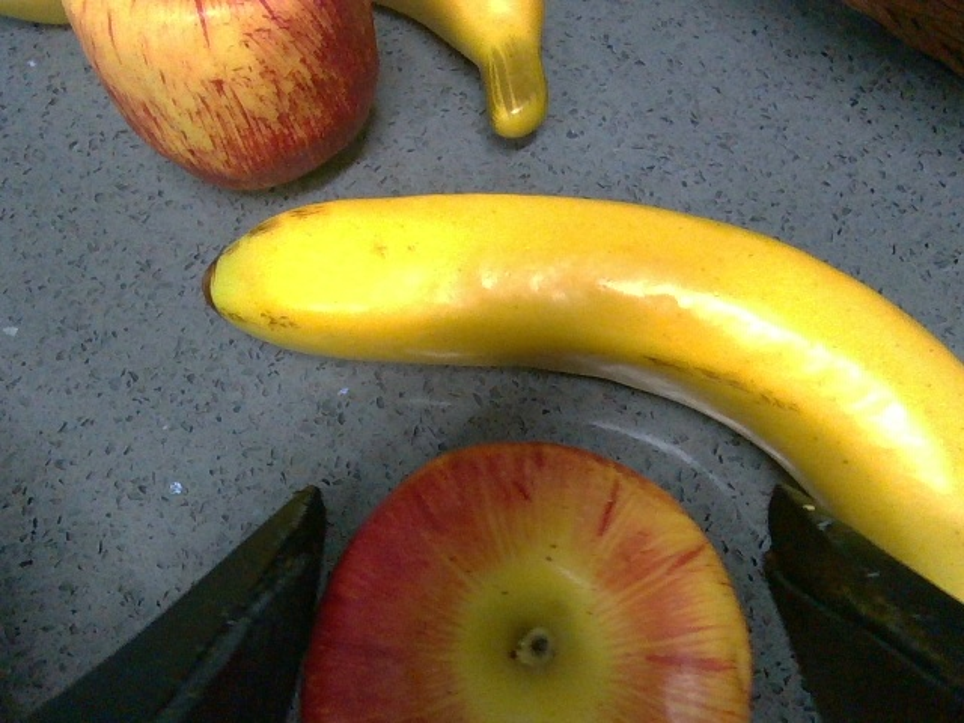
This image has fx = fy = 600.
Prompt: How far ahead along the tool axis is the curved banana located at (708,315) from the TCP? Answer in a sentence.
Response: The along-axis distance from the fingertips to the curved banana located at (708,315) works out to 0.030 meters.

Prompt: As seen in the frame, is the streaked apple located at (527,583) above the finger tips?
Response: No.

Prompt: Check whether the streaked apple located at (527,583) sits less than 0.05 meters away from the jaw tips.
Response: yes

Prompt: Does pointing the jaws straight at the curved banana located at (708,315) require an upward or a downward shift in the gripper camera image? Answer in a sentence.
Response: Pointing the TCP at the curved banana located at (708,315) means moving it in the image up.

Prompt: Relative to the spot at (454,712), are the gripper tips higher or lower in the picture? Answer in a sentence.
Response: The gripper tips are higher in the picture.

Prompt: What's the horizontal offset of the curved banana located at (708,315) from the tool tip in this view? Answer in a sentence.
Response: The left-right offset of the curved banana located at (708,315) with respect to the end effector is 0.036 meters right.

